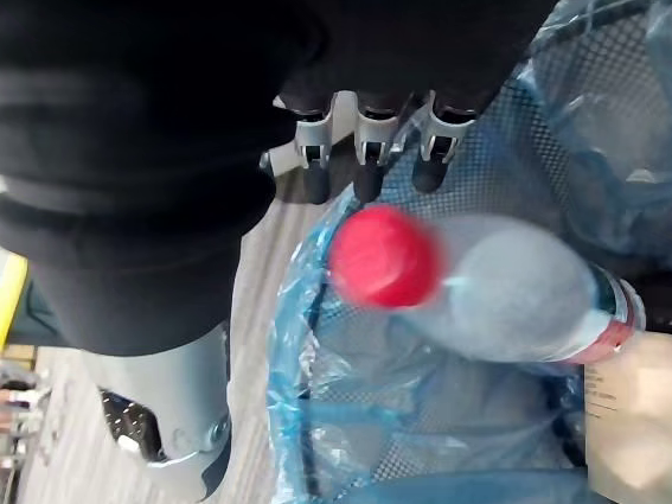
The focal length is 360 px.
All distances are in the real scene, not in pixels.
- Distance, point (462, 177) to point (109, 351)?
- 189 millimeters
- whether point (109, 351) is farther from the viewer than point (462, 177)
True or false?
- false
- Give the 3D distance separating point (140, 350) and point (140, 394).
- 15 millimeters
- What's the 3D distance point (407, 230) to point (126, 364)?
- 85 millimeters
